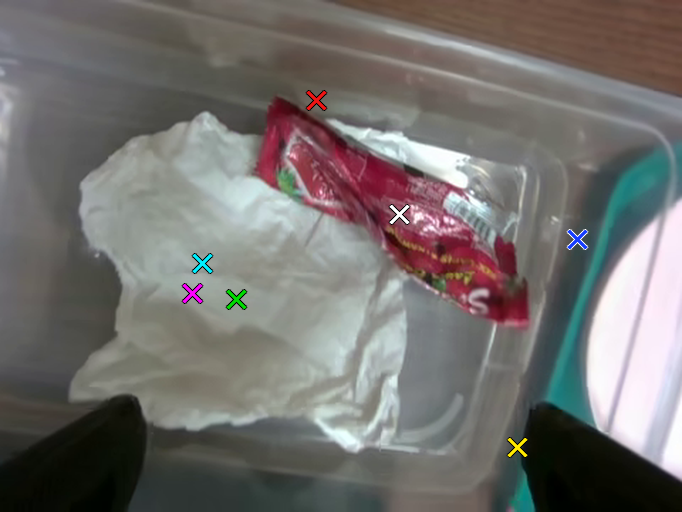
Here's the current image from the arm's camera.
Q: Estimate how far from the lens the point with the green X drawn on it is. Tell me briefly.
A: Approximately 7.7 inches.
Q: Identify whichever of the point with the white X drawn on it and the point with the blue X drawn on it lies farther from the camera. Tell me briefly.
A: The farther one is the point with the blue X drawn on it.
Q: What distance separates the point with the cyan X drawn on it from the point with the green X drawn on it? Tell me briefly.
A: ~0.8 inches
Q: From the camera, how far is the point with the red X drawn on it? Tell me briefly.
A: Roughly 8.5 inches from the viewpoint.
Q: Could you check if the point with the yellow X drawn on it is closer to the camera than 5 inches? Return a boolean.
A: false
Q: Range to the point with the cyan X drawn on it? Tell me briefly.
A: The depth is 7.5 inches.
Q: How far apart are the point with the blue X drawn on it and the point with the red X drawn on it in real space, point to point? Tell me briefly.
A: Close to 6.0 inches.
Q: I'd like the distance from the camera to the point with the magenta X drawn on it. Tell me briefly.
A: Approximately 7.7 inches.
